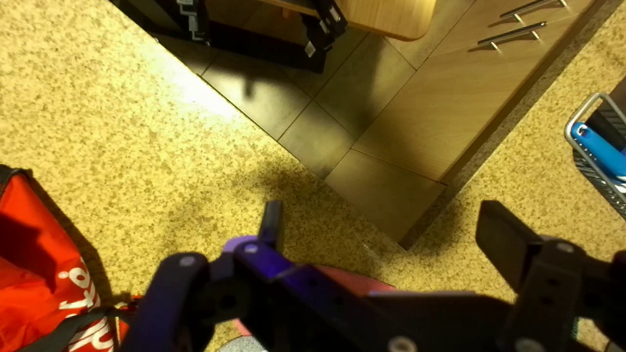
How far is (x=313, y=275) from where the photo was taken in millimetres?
94

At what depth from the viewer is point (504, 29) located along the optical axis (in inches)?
35.56

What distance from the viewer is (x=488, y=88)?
75.8cm

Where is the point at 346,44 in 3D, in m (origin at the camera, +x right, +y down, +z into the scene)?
(0.113, -0.483, 1.311)

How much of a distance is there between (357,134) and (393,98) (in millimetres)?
194

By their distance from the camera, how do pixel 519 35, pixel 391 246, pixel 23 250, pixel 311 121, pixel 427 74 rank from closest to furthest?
pixel 23 250 → pixel 391 246 → pixel 519 35 → pixel 427 74 → pixel 311 121

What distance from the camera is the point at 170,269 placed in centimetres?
10.3

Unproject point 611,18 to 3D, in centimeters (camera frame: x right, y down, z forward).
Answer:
(44.5, -23.8, 53.9)

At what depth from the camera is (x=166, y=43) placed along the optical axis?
3.947 feet

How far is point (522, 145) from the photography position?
550mm

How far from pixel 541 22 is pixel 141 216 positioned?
2.601ft

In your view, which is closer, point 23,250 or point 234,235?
point 23,250

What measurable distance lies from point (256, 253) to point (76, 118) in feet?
1.429

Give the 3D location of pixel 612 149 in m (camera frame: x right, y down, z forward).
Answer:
(0.446, -0.041, 0.540)

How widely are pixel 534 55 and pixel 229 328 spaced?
730mm

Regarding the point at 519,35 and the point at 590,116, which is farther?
the point at 519,35

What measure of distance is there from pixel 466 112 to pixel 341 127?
61.9 cm

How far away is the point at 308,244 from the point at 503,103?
45.4 centimetres

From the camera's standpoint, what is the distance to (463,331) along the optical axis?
8.3cm

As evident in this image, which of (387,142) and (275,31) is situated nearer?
(387,142)

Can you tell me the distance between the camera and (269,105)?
128.8cm

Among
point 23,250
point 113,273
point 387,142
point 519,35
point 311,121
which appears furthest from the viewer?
point 311,121

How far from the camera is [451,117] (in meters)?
0.812
